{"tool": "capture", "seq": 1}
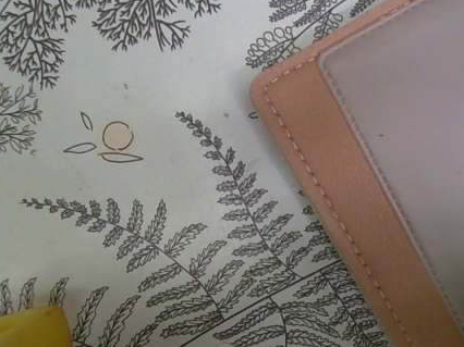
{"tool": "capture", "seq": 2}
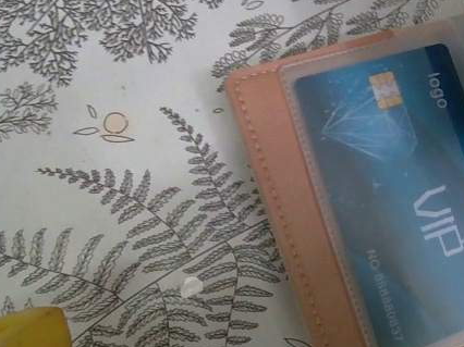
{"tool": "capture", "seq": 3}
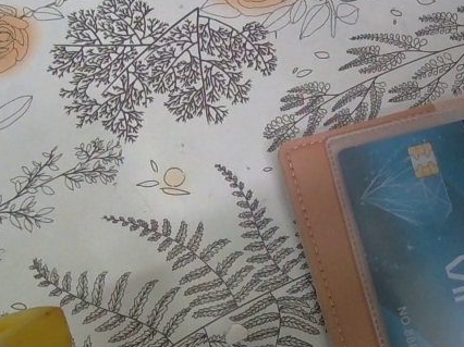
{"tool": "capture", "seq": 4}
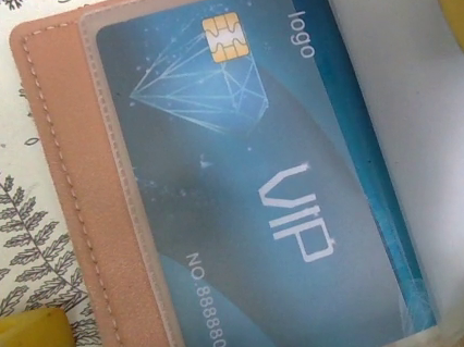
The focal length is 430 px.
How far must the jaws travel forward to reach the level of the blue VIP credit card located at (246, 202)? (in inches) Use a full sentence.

The gripper's remaining advance to be level with the blue VIP credit card located at (246, 202) is 0.4 inches.

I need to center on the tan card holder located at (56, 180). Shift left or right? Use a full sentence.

Relative to the gripper, the tan card holder located at (56, 180) is on the left.

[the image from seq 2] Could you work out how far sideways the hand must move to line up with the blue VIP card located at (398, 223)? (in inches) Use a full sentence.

The horizontal offset in the image from the tool tip to the blue VIP card located at (398, 223) is 1.4 inches to the right.

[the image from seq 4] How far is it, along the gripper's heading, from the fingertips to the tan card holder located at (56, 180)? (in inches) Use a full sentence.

Along the gripper's pointing direction, the tan card holder located at (56, 180) lies ahead of the fingertips by 0.6 inches.

